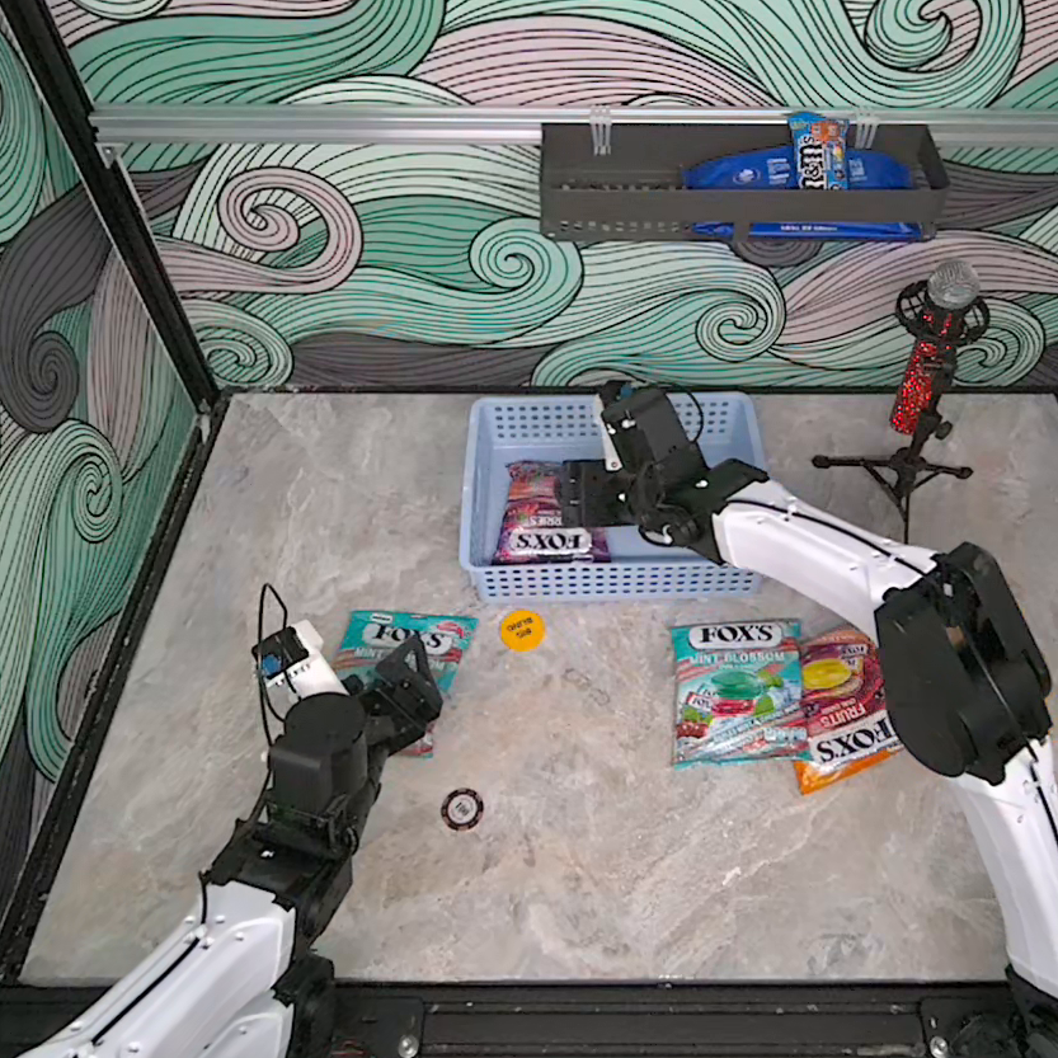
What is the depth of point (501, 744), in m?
0.92
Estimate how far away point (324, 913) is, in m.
0.64
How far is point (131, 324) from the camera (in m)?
1.10
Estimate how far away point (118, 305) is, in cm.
107.7
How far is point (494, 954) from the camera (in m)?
0.80
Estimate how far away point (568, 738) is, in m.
0.93
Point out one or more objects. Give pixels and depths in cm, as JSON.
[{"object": "blue package in shelf", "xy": [760, 168], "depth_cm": 94.9}, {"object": "small snack packet in shelf", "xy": [821, 141], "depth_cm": 92.7}, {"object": "small black ring", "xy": [461, 809], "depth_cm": 87.8}, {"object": "red microphone on tripod", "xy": [937, 315], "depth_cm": 97.7}]
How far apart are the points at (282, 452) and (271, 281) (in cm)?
21.5
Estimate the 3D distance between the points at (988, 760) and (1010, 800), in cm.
4.1
